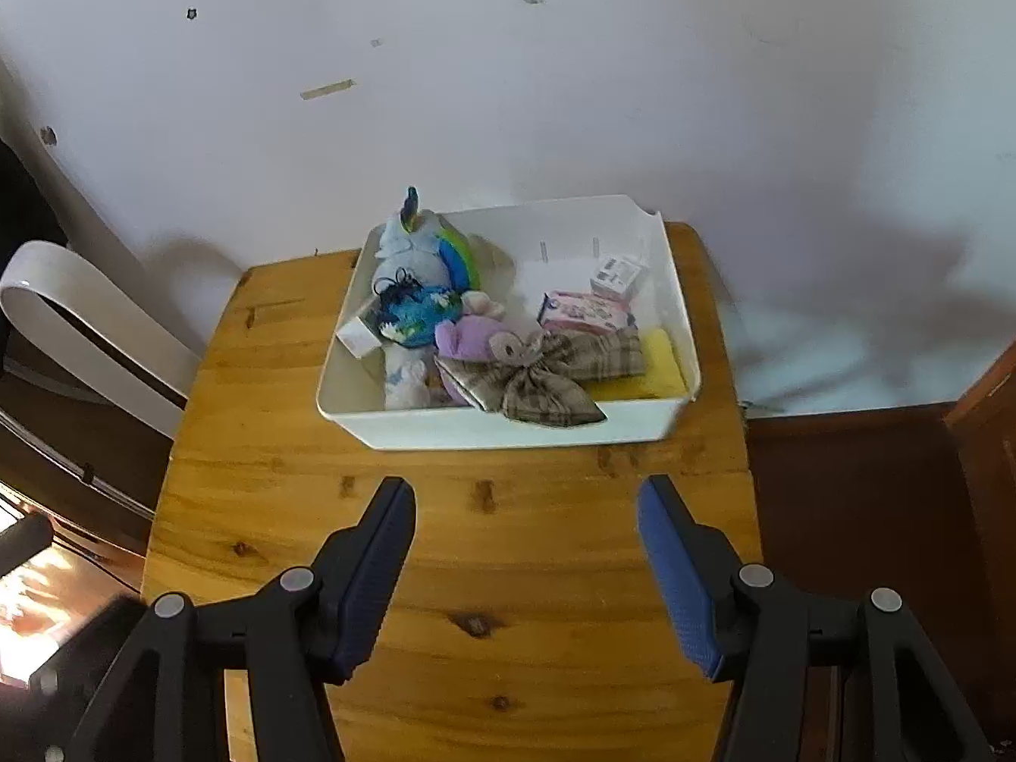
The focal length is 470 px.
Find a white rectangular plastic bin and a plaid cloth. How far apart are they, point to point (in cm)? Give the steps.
White rectangular plastic bin: pixel (535, 247), depth: about 52.2 cm
Plaid cloth: pixel (540, 391), depth: about 34.6 cm
Offset in the image plane: about 14.8 cm
Depth offset = 52.2 - 34.6 = 17.6 cm
Total distance = sqrt(offset in the image plane^2 + depth offset^2) = sqrt(14.8^2 + 17.6^2) = 23.0 cm
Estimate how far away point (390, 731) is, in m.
0.287
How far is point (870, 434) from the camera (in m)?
1.032
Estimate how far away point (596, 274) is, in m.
0.484
